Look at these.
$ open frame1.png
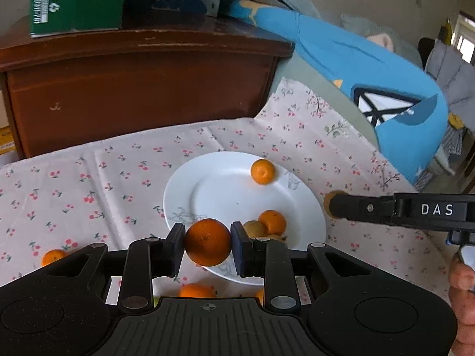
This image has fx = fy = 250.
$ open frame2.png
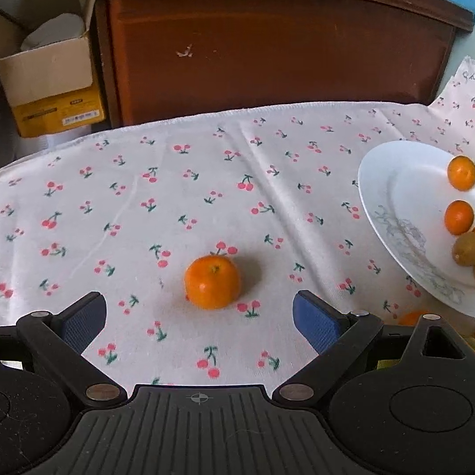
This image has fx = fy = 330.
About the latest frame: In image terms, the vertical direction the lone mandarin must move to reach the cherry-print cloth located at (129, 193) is up.
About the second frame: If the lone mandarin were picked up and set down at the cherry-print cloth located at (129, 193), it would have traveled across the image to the left.
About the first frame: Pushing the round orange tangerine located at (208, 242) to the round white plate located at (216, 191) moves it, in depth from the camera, farther
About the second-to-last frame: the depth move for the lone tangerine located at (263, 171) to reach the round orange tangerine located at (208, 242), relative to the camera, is closer
